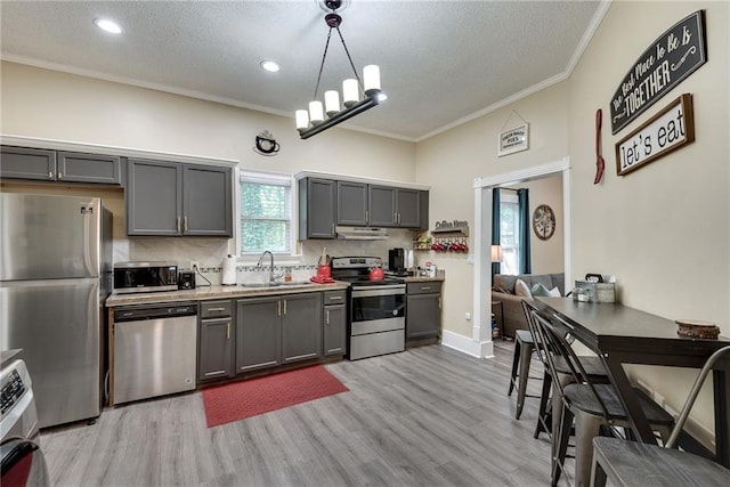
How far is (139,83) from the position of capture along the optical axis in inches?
136

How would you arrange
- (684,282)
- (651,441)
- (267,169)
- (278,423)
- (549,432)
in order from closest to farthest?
(651,441), (684,282), (549,432), (278,423), (267,169)

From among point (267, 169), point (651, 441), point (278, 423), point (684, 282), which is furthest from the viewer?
point (267, 169)

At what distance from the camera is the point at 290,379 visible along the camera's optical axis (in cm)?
345

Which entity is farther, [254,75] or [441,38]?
[254,75]

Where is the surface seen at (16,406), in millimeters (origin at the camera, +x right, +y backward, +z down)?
(-1173, -1103, 549)

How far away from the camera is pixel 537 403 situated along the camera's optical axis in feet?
9.69

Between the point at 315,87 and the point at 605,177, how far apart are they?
289 centimetres

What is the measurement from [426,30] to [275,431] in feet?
11.1

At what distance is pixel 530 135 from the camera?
3.65m

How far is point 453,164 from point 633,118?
2708 millimetres

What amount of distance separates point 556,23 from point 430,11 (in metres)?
1.03

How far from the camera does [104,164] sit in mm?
3021

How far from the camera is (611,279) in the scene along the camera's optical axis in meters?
2.28

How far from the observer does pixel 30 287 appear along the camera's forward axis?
2.38m

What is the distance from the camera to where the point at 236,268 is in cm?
388

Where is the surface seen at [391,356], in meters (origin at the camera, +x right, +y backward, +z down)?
(0.34, -4.16, 1.43)

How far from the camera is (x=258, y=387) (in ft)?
10.7

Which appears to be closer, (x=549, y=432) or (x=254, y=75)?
(x=549, y=432)

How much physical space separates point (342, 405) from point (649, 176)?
9.08ft

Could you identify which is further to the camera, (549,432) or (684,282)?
(549,432)

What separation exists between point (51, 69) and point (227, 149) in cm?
165

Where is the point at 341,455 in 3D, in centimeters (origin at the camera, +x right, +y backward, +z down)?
(-16, -221, 143)
